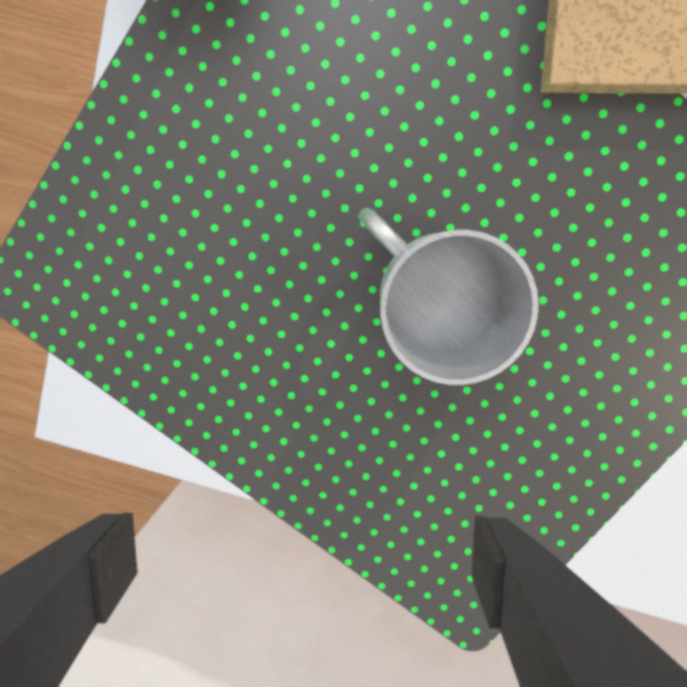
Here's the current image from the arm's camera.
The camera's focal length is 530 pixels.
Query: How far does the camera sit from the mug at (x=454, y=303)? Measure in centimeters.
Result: Roughly 37.9 cm from the viewpoint.
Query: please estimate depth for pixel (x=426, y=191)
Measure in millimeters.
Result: It's about 370 mm away.
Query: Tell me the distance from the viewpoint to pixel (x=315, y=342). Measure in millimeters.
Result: Maybe 395 mm.
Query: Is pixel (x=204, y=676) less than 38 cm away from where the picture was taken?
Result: No.
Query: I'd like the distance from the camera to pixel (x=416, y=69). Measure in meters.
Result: I'd estimate 0.355 m.
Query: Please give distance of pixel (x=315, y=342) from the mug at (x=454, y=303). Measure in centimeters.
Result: Best guess: 10.6 cm.
